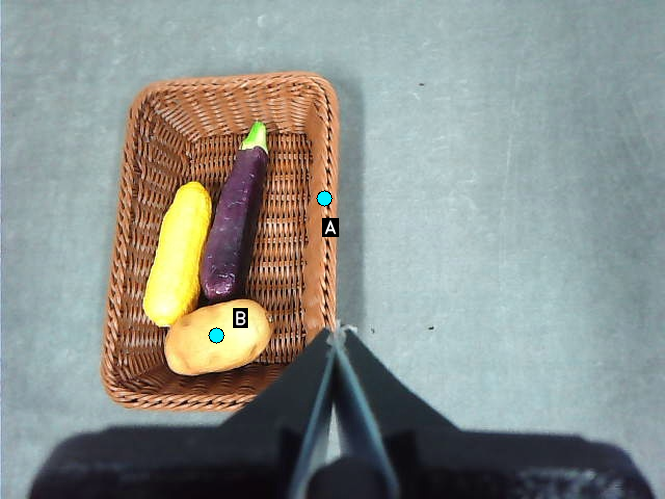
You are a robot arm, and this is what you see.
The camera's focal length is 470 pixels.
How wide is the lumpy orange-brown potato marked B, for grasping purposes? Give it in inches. 2.1 inches
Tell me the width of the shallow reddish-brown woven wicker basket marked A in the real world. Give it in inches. 7.5 inches
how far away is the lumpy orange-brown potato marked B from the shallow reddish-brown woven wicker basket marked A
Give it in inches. 5.6 inches
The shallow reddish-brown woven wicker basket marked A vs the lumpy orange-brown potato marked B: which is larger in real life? the shallow reddish-brown woven wicker basket
